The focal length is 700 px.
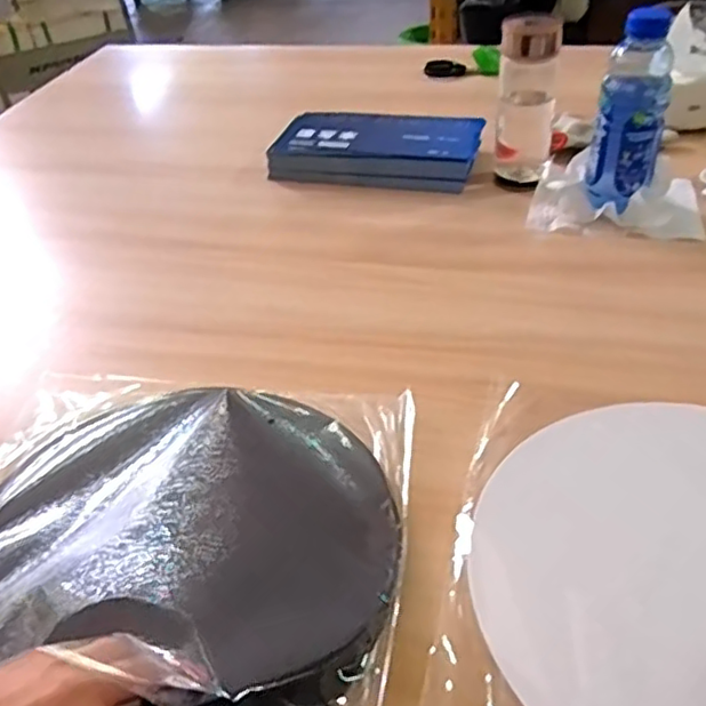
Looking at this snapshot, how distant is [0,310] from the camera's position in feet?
2.370

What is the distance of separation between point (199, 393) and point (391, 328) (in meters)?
0.199

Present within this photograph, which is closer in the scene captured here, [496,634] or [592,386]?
[496,634]

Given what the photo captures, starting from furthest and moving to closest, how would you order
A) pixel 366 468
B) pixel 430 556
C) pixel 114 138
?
pixel 114 138 > pixel 366 468 > pixel 430 556

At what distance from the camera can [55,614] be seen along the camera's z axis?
15.84 inches

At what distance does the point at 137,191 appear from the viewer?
92.6 cm

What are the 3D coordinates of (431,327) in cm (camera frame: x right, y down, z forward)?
(7.7, -2.5, 69.0)

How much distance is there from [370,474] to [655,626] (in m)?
0.211

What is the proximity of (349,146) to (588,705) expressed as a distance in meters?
0.704

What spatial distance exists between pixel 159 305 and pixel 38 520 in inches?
10.92

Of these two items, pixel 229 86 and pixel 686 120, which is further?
pixel 229 86

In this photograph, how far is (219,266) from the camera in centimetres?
78.5

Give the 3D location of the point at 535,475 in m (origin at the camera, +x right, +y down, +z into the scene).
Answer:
(0.135, 0.091, 0.518)

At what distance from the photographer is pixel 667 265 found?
2.387ft

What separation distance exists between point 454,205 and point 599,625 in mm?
546

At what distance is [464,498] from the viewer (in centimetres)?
51.4

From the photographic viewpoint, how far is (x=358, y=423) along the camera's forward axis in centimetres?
56.9

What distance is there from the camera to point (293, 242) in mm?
823

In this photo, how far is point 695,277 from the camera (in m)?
0.710

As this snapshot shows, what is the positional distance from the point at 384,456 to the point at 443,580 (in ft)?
0.370

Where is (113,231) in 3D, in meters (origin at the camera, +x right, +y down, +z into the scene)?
(-0.287, -0.146, 0.841)

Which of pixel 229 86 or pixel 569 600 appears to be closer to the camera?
pixel 569 600

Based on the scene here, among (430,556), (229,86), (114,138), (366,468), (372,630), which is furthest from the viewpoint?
(229,86)
